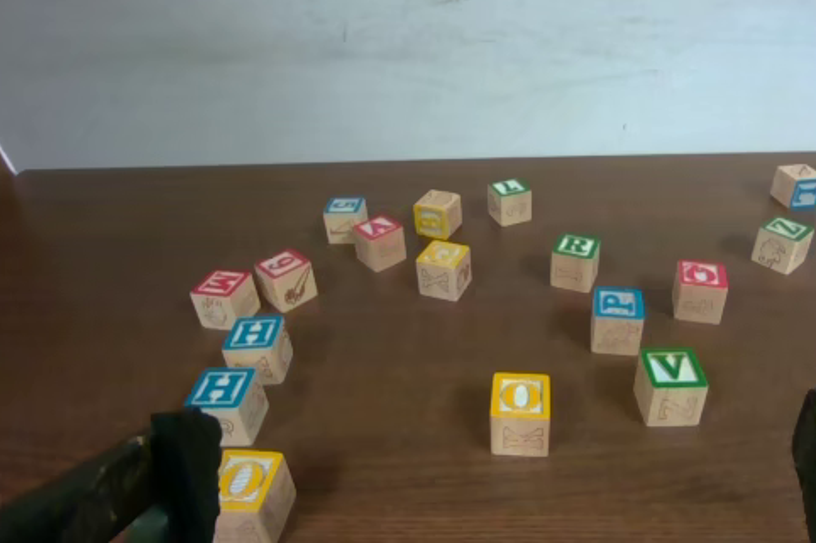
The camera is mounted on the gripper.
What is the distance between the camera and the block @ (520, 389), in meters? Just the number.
0.290
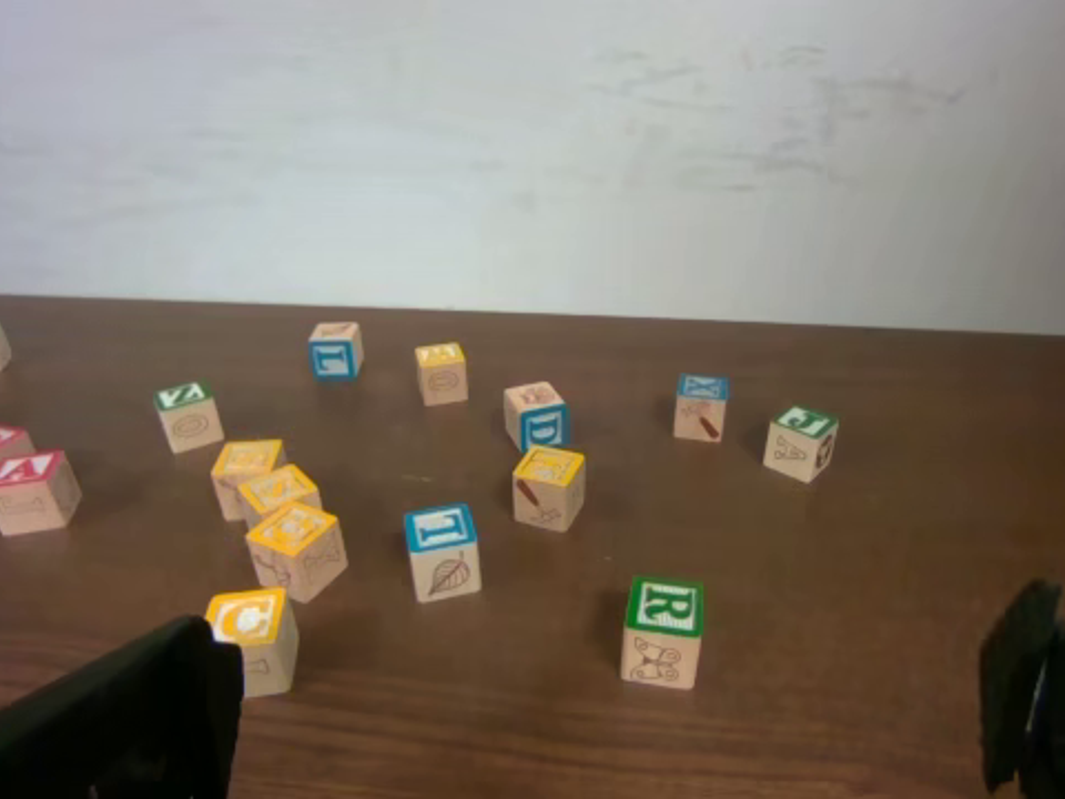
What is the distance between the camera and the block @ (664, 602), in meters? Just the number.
0.294
